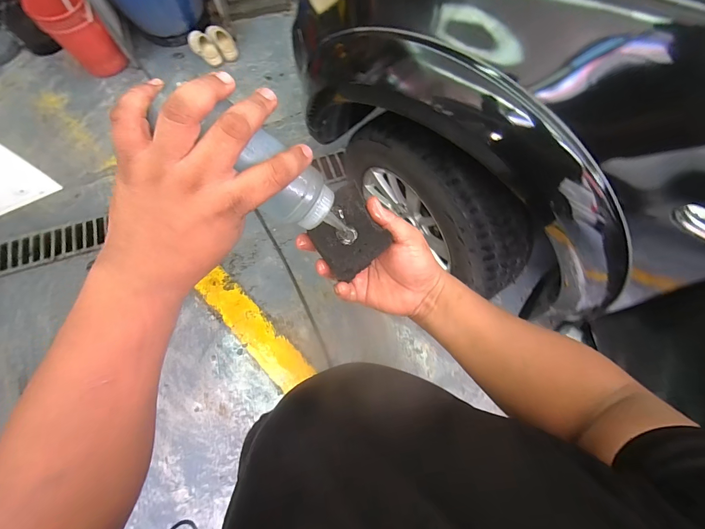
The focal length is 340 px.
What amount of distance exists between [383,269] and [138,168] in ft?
0.836

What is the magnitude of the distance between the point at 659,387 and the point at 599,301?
0.295m

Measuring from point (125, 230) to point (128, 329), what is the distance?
70mm

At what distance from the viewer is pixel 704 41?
2.571 ft

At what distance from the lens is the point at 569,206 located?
794 mm

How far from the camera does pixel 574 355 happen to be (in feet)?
1.136

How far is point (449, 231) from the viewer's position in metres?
0.936

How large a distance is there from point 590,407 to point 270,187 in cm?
35.8

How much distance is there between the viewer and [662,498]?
182 millimetres

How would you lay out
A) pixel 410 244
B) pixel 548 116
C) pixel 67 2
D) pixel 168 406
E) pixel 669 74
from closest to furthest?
pixel 410 244 → pixel 548 116 → pixel 669 74 → pixel 168 406 → pixel 67 2

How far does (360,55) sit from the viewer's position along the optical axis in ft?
3.032

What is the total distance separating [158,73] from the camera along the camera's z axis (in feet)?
6.265

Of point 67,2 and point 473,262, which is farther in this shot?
point 67,2

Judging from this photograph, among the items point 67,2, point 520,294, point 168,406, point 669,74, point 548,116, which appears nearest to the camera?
point 548,116

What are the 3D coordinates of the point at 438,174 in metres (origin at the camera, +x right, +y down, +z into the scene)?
(0.224, -0.235, 0.883)

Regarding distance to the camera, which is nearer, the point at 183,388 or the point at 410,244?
the point at 410,244

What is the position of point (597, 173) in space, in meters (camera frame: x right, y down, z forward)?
(0.425, -0.157, 0.589)

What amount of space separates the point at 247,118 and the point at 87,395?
218 mm

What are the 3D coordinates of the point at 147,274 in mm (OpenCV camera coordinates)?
(-148, 8, 245)

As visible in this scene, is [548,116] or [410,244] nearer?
[410,244]

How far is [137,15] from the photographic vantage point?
1.779 m

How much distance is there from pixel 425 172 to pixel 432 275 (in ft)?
1.912

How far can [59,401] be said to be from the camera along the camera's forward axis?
0.223 metres
